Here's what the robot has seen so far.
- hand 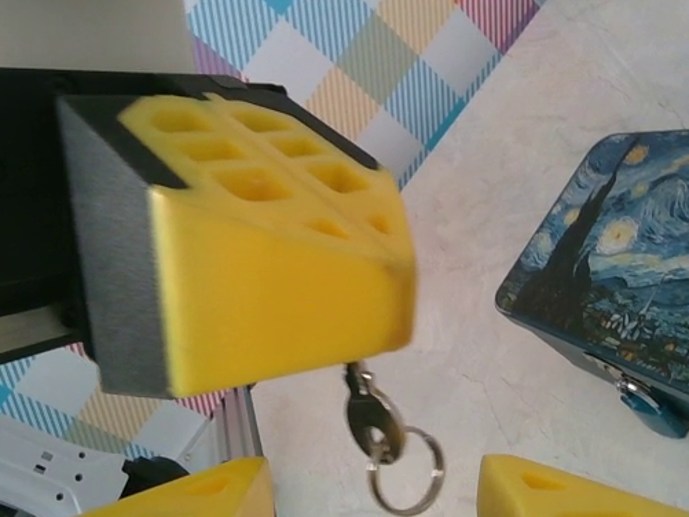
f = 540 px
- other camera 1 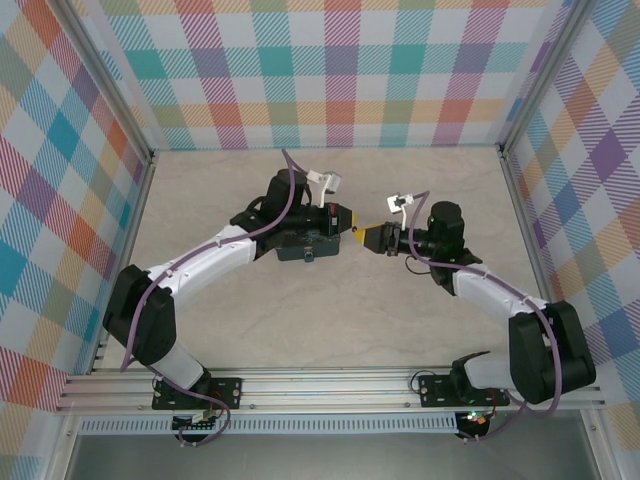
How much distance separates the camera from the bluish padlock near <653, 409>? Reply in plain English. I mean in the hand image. Approximately 25.6 cm.
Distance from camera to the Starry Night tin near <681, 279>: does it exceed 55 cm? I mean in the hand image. no
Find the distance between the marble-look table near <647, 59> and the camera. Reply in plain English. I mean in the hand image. 46.6 cm from the camera.
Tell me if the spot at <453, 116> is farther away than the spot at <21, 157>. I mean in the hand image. yes
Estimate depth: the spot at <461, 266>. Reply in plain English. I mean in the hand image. The spot at <461, 266> sits about 51.4 cm away.
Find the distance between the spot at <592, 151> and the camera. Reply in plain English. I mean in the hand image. Roughly 32.9 cm from the viewpoint.
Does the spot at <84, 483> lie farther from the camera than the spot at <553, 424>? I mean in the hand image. yes
